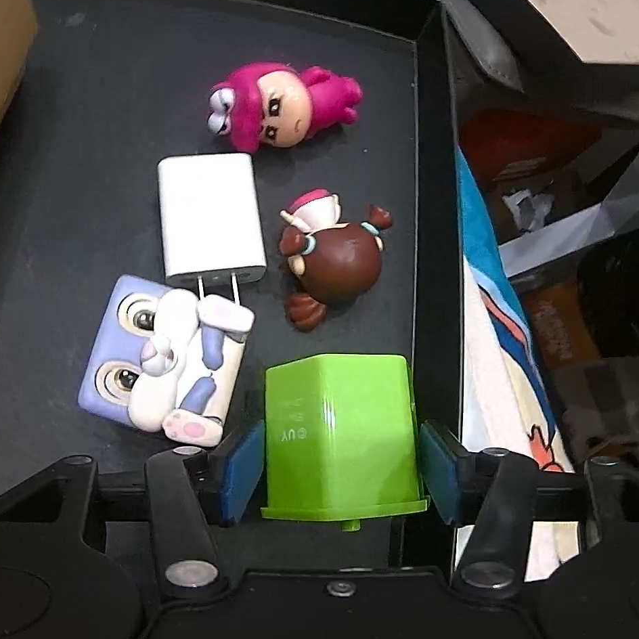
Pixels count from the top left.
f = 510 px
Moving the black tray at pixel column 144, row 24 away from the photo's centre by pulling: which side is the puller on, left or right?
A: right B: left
B
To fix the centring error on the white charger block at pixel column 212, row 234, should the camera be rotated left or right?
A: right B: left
B
